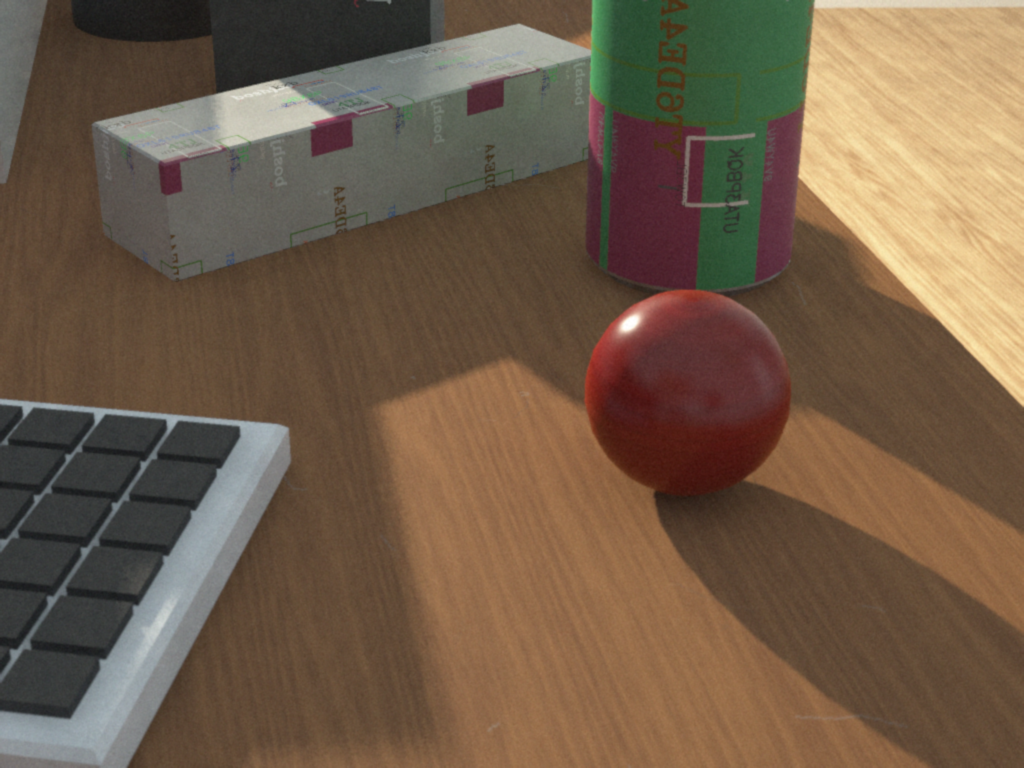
camera-nearest of the box at 339,148 and the ball at 688,392: ball
camera-nearest of point 429,29 and point 139,158: point 139,158
camera-nearest of point 621,348 and point 693,151: point 621,348
camera-nearest of point 787,345 and point 86,446: point 86,446
